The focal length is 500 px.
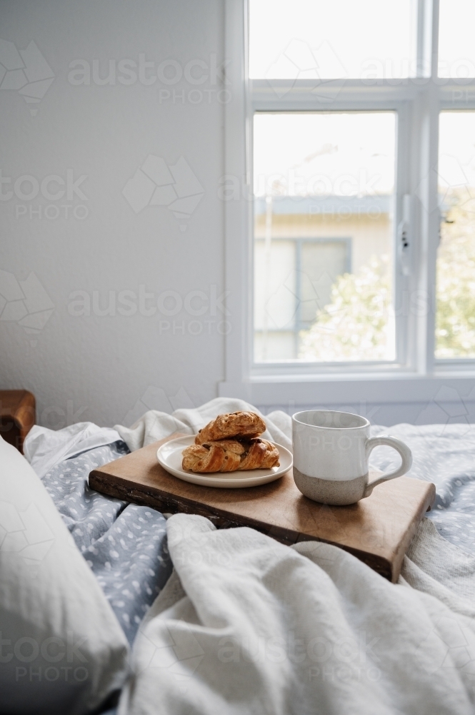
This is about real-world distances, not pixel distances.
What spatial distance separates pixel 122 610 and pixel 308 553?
0.23 metres

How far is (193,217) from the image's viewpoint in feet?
6.92

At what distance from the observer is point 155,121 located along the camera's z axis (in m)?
2.07

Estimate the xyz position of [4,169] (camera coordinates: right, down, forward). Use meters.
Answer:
(-0.96, -0.77, 2.05)

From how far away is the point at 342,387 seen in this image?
2.21 m

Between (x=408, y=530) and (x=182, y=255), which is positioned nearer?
(x=408, y=530)

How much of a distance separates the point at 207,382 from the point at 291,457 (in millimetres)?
1306

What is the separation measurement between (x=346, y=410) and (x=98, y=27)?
1.90 m

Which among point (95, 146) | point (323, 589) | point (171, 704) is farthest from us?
point (95, 146)

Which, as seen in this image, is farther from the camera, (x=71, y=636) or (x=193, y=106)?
(x=193, y=106)

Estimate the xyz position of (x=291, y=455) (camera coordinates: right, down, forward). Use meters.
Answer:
(0.10, 0.18, 0.92)

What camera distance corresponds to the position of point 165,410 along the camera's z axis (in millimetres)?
2182

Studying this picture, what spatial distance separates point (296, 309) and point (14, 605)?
6.34 feet

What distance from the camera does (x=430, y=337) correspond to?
7.33 ft

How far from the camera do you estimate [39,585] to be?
0.49m

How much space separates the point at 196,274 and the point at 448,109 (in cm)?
133

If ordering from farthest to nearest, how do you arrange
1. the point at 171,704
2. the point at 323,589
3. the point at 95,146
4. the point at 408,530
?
1. the point at 95,146
2. the point at 408,530
3. the point at 323,589
4. the point at 171,704

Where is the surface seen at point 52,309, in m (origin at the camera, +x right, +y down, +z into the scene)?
(-0.79, -0.20, 2.12)

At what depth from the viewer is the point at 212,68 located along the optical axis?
2.06 m

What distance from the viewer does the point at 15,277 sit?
2100 millimetres

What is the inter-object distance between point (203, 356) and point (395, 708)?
5.84 ft

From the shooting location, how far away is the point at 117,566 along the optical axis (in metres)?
0.63

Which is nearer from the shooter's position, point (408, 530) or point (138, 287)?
point (408, 530)
